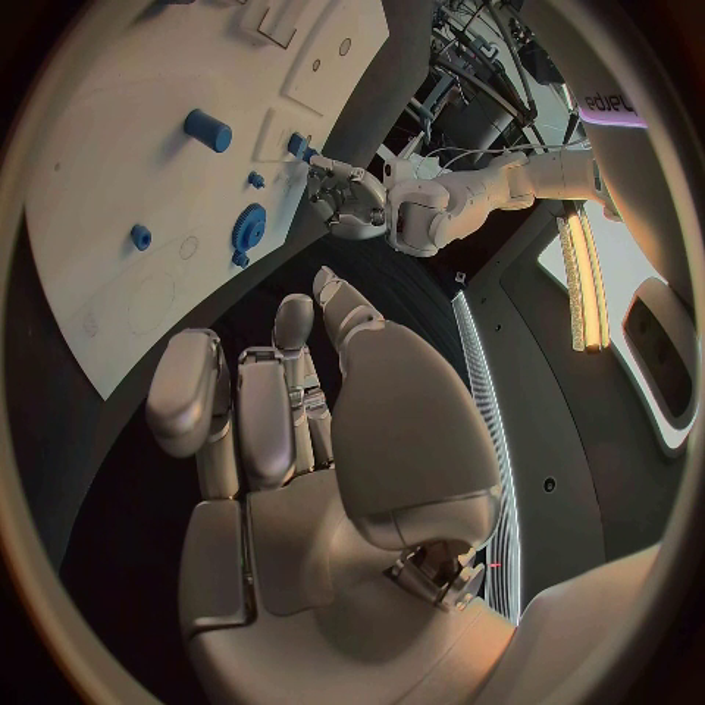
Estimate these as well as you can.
How far is pixel (500, 238) from pixel (304, 185)? Give it in meters. Answer in JSON.
Answer:
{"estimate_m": 3.16}
How far is pixel (489, 250) from pixel (366, 159)? Give it in meters. Answer in JSON.
Answer:
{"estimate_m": 2.82}
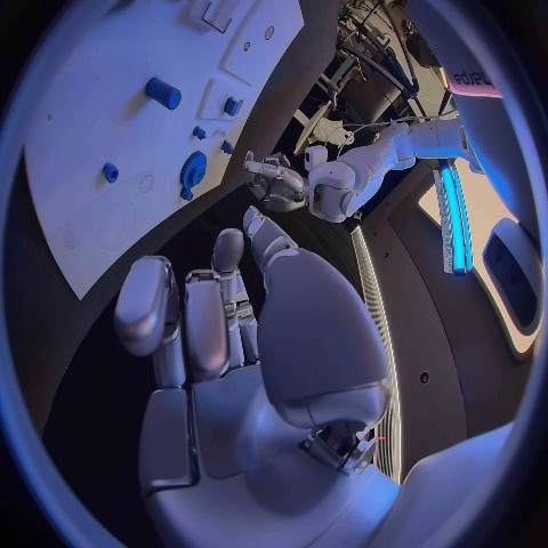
How far is pixel (396, 194) from pixel (400, 235)? Give it in meters. Answer in JSON.
Answer:
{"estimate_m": 0.89}
How far is pixel (259, 137) from pixel (402, 280)? Give it in meters. Answer in JSON.
Answer:
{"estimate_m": 1.93}
